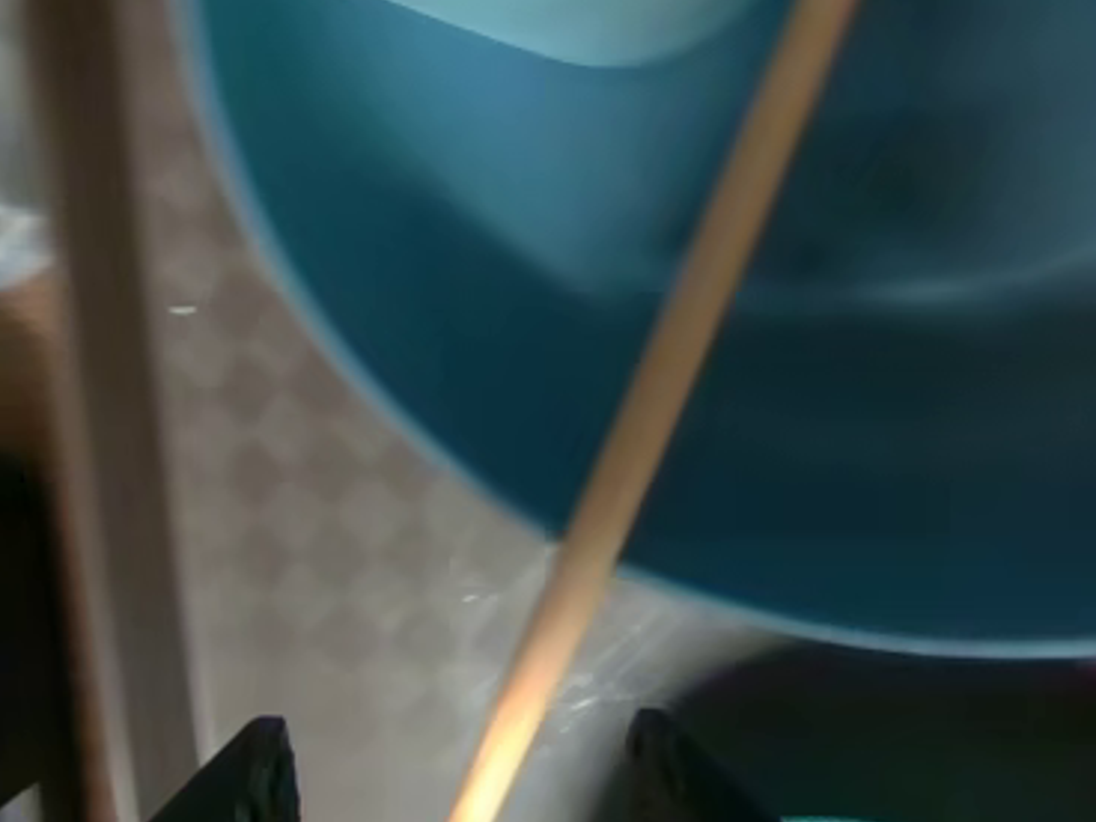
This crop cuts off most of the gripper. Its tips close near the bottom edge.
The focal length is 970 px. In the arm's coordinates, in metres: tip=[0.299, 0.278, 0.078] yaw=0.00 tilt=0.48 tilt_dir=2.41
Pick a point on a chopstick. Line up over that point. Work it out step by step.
Chopstick: at (743, 174)
Going straight down, the gripper lands at: (519, 701)
Offset right in the picture: about 0.023 m
Offset up in the picture: about 0.065 m
Picture right, in the arm's axes = (cos(yaw), sin(yaw)) = (cos(0.00), sin(0.00)) = (1.000, 0.000)
Picture up, in the arm's axes = (-sin(yaw), cos(yaw)) = (0.000, 1.000)
Move = offset right * picture right + offset up * picture up = 0.023 * (1.000, 0.000) + 0.065 * (0.000, 1.000) = (0.023, 0.065) m
New position = tip + move = (0.299, 0.278) + (0.023, 0.065) = (0.322, 0.343) m
Distance to move = sqrt(0.023^2 + 0.065^2) = 0.069 m
Lined up before moving (within 0.02 m)? 0.069 >= 0.02, so no
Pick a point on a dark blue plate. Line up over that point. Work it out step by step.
Dark blue plate: at (1040, 436)
Going straight down, the gripper lands at: (519, 701)
Offset right in the picture: about 0.064 m
Offset up in the picture: about 0.031 m
Picture right, in the arm's axes = (cos(yaw), sin(yaw)) = (cos(0.00), sin(0.00)) = (1.000, 0.000)
Picture up, in the arm's axes = (-sin(yaw), cos(yaw)) = (0.000, 1.000)
Move = offset right * picture right + offset up * picture up = 0.064 * (1.000, 0.000) + 0.031 * (0.000, 1.000) = (0.064, 0.031) m
New position = tip + move = (0.299, 0.278) + (0.064, 0.031) = (0.363, 0.309) m
Distance to move = sqrt(0.064^2 + 0.031^2) = 0.071 m
Lined up before moving (within 0.02 m)? 0.071 >= 0.02, so no
